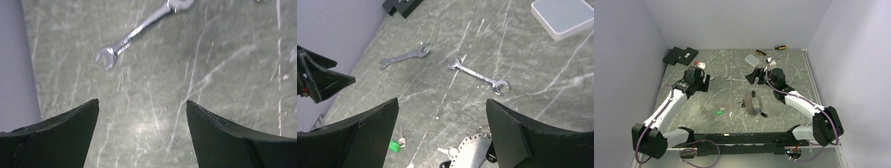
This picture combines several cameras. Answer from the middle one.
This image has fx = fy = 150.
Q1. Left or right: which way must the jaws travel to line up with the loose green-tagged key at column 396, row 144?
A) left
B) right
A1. A

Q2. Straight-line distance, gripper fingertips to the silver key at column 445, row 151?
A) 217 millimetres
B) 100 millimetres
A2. A

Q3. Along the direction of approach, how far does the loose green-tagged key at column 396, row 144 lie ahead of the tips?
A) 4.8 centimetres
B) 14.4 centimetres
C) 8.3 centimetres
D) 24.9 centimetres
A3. A

